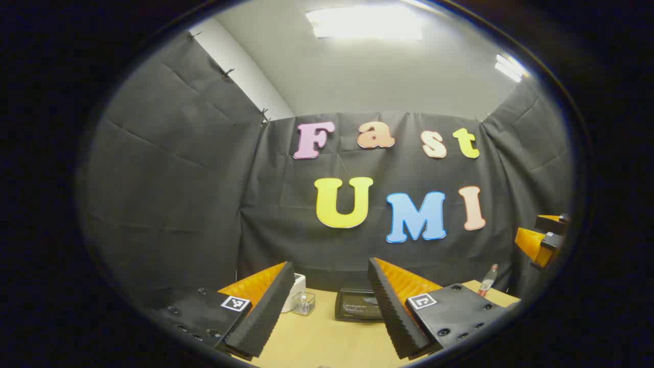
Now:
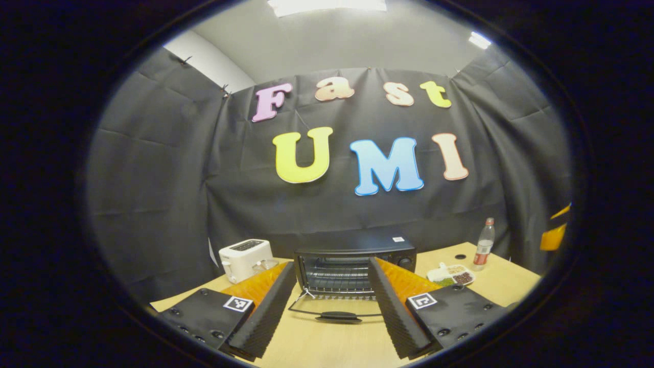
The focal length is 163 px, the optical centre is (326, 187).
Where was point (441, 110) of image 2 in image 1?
[470, 160]
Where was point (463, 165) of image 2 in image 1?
[482, 216]
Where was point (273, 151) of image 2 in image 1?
[314, 193]
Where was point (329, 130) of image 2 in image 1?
[369, 180]
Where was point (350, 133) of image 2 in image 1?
[387, 183]
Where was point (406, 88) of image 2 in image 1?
[440, 138]
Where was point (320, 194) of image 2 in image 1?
[354, 238]
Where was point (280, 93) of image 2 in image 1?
[322, 131]
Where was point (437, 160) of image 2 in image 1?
[461, 212]
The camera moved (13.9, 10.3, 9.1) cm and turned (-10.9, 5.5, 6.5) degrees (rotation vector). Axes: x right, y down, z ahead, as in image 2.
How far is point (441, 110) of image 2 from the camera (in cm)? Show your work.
In image 1: (470, 160)
Lens distortion: too large to triangulate
Depth by eye ≈ 79.0 cm
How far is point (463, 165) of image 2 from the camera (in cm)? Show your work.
In image 1: (482, 216)
Lens distortion: too large to triangulate
Depth by eye ≈ 70.6 cm
